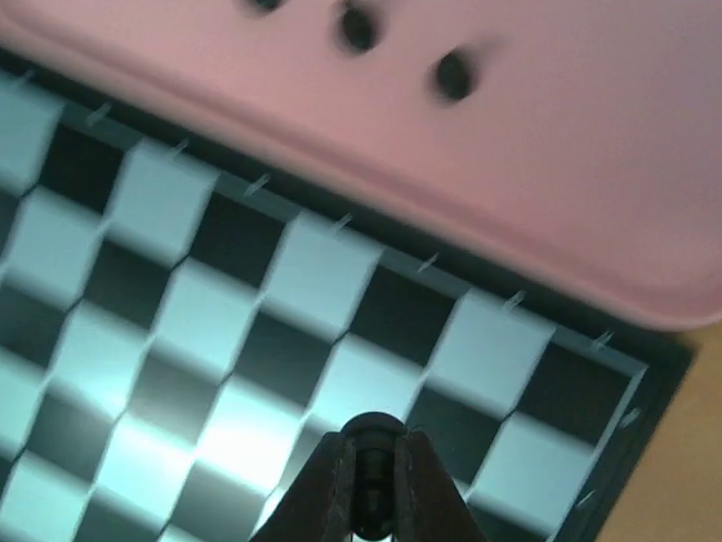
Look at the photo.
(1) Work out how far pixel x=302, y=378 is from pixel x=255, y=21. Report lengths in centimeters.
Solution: It comes to 12.9 centimeters.
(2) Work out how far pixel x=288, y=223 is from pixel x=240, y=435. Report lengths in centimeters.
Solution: It comes to 7.8 centimeters.
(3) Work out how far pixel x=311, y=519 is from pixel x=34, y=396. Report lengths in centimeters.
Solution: It comes to 17.6 centimeters.
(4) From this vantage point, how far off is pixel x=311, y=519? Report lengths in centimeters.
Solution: Estimated at 6.1 centimeters.
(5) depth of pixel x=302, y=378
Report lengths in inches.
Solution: Approximately 7.0 inches.
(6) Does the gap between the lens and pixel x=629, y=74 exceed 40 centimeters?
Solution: No.
